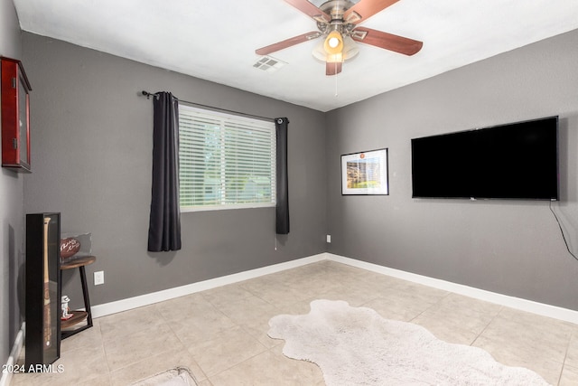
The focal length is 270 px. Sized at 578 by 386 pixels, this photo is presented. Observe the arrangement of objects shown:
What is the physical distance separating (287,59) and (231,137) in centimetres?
127

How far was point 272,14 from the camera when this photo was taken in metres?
2.18

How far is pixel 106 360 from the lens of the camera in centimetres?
197

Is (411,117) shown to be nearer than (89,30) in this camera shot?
No

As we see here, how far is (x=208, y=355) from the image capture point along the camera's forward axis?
2002 mm

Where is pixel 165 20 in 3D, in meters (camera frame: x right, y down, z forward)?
(-1.03, -1.44, 2.26)

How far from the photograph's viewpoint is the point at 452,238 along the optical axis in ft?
10.6

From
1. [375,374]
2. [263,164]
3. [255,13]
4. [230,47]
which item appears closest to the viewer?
[375,374]

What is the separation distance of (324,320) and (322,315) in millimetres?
90

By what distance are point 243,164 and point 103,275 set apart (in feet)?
6.67

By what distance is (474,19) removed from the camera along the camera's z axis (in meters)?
2.26

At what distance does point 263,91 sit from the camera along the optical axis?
3861 mm

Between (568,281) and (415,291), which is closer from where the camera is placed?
(568,281)

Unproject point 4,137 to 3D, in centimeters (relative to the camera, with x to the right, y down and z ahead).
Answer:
(-178, -34, 169)

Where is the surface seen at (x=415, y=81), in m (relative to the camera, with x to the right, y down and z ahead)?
(1.66, -1.46, 3.53)

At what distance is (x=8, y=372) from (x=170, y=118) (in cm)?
240

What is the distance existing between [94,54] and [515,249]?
4.69 meters

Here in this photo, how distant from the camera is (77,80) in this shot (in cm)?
259

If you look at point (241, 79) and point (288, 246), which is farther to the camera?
point (288, 246)

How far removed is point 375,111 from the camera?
13.2ft

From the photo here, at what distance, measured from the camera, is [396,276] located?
3.75m

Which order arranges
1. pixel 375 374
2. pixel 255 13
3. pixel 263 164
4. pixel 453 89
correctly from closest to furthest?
pixel 375 374 < pixel 255 13 < pixel 453 89 < pixel 263 164

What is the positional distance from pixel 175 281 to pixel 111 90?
2174mm
